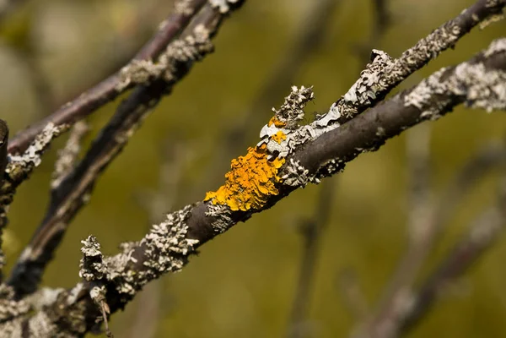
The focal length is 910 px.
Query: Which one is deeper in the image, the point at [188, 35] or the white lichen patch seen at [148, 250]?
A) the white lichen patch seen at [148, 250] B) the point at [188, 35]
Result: B
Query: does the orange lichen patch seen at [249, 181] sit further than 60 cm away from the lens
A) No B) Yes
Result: A
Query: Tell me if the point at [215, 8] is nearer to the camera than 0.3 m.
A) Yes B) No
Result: B
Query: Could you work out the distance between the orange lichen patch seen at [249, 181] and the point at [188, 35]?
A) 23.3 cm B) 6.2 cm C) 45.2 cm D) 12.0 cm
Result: D
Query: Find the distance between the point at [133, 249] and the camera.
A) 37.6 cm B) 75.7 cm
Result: A
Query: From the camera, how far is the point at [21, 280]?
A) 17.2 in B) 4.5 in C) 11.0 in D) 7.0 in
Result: A
